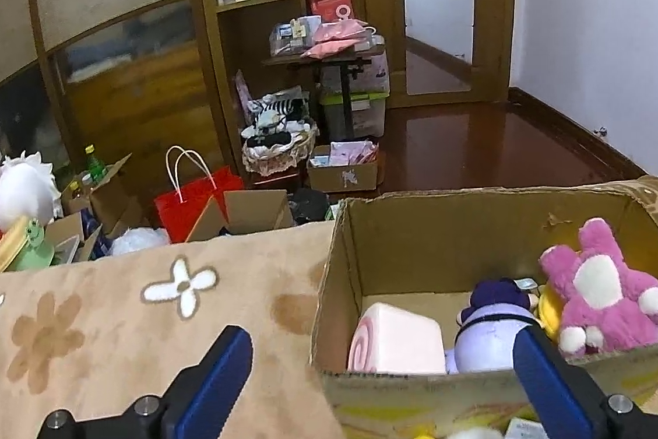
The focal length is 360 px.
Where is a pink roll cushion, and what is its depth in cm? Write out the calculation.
Position in the image: (397, 341)
Edges: (352, 336), (442, 341)
Size in the image = √((442 - 352)² + (341 - 336)²) = 90 px
Real size ≈ 6.0 cm
Depth = focal length × real size / size in the image = 360 × 6.0 / 90 = 24.0 cm
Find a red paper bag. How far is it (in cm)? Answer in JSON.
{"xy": [196, 201], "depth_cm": 75.7}
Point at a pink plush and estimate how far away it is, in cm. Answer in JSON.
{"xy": [604, 300], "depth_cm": 19.3}
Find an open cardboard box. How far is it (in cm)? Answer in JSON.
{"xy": [406, 236], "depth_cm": 28.2}
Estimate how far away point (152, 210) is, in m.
1.21
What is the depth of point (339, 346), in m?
0.21
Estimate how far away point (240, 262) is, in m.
0.37
